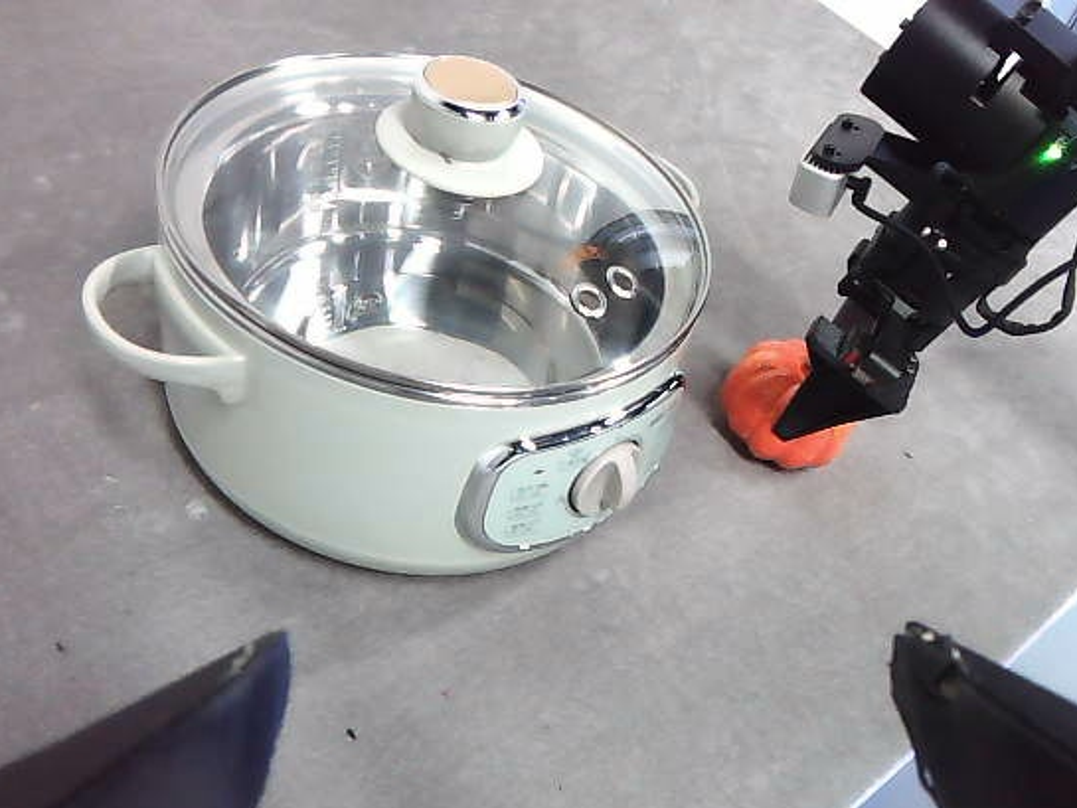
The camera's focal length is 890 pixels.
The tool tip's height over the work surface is 0.258 m.
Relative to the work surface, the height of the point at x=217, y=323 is 0.127 m.
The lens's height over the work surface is 0.373 m.
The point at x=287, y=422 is 0.100 m above the work surface.
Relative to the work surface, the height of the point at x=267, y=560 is 0.000 m.
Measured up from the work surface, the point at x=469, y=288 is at 0.045 m.
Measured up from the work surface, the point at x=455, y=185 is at 0.164 m.
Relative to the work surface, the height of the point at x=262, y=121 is 0.133 m.
